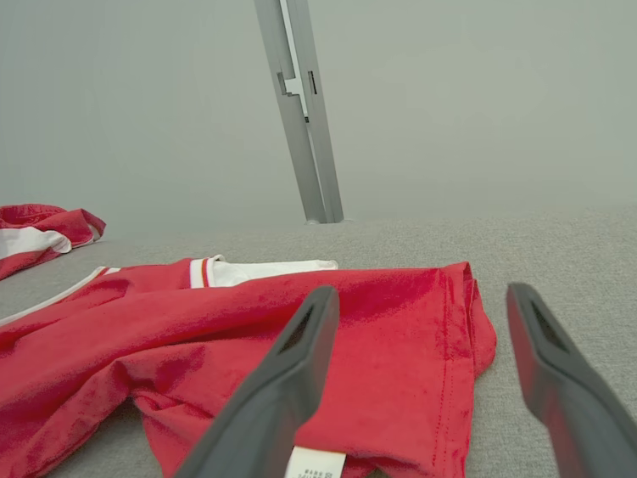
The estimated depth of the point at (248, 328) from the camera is 26.6 cm.
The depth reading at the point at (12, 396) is 24.2 cm.
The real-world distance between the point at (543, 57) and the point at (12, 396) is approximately 74.3 cm.
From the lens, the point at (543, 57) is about 62.5 cm away.
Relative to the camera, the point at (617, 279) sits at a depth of 28.9 cm.
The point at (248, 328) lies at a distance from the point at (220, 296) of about 2.6 cm.
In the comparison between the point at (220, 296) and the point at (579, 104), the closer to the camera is the point at (220, 296).
